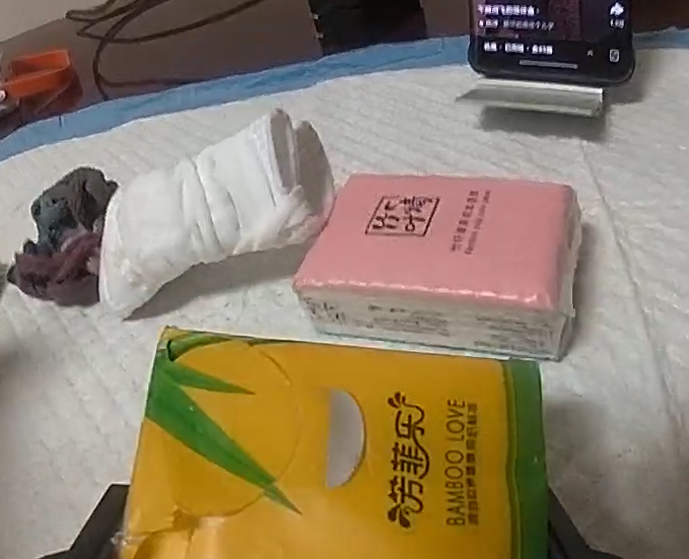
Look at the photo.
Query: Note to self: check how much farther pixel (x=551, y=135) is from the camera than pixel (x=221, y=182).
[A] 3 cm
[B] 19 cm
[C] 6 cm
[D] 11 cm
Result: C
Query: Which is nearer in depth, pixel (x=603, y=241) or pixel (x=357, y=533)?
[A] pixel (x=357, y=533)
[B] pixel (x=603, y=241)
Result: A
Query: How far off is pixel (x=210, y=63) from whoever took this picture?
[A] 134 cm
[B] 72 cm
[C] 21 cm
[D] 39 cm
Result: D
